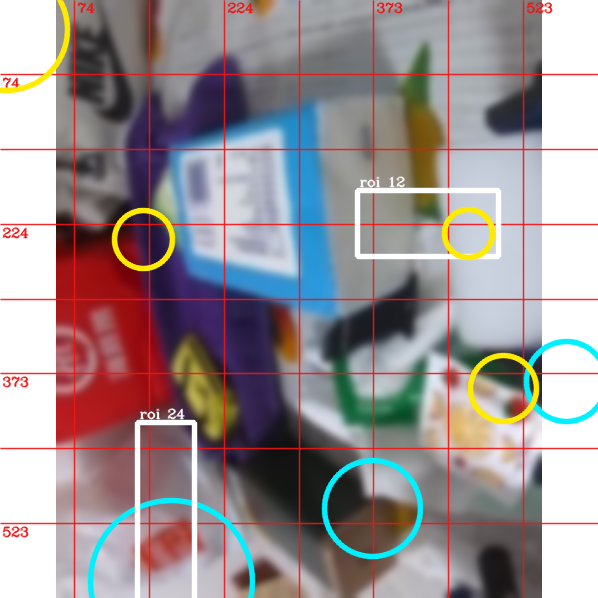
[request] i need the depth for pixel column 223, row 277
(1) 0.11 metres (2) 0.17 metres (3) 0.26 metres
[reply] 3
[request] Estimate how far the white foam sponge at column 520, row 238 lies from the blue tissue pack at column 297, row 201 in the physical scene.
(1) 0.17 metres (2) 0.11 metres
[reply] 2
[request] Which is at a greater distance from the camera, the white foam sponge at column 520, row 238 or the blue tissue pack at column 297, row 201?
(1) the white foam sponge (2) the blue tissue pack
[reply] 2
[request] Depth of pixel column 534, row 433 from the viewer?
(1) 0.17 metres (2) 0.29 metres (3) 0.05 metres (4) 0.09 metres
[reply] 1
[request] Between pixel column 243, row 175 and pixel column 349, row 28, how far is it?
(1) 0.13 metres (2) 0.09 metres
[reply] 2
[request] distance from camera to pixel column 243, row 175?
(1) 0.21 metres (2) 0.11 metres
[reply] 1
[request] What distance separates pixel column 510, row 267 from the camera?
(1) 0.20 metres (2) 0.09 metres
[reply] 2
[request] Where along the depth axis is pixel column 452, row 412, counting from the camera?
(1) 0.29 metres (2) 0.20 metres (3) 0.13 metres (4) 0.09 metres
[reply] 2
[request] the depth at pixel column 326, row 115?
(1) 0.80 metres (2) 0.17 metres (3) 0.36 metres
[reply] 2
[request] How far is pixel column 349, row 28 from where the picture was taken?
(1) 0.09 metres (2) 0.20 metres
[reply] 2
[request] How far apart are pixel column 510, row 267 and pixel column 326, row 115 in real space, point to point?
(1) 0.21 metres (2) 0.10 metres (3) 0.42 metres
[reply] 2
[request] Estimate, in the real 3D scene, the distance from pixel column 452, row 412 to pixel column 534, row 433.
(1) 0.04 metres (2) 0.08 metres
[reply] 1
